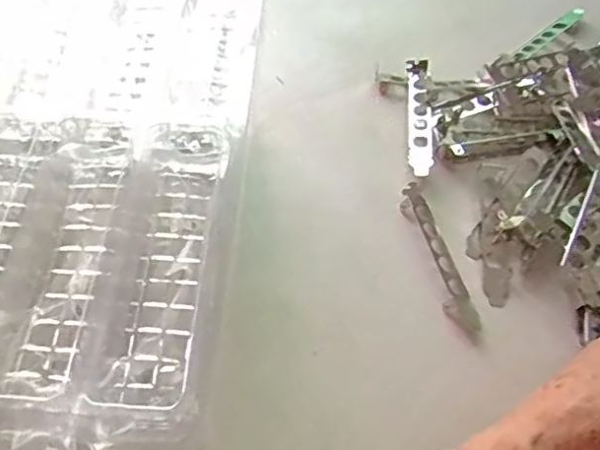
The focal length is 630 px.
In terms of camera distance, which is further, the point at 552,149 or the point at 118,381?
the point at 552,149

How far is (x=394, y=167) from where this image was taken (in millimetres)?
513

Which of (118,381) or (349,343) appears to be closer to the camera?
(118,381)

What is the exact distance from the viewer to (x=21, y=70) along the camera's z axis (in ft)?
1.36

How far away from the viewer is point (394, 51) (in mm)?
597

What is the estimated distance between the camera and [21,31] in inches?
17.08

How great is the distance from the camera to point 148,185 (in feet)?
1.20

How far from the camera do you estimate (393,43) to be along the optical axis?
607 millimetres

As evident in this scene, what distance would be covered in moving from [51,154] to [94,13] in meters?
0.13

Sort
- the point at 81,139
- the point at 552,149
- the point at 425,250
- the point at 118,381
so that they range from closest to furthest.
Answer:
the point at 118,381, the point at 81,139, the point at 425,250, the point at 552,149

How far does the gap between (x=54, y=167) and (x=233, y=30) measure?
163 mm

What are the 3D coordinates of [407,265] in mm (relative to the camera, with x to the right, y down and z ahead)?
(79, 30, 466)

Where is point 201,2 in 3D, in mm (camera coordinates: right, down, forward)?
(-73, -164, 458)

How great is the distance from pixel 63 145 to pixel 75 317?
117mm

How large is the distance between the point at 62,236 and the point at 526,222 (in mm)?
326

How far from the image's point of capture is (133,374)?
0.30m

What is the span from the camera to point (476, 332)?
0.44 meters

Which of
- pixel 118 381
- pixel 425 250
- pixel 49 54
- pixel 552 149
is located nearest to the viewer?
pixel 118 381

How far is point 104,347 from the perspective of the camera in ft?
1.02

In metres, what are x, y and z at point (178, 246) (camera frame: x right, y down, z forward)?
(-0.067, 0.012, 0.343)

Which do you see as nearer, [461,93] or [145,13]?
[145,13]

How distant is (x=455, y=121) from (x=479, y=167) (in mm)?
48

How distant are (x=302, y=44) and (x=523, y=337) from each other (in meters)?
0.33
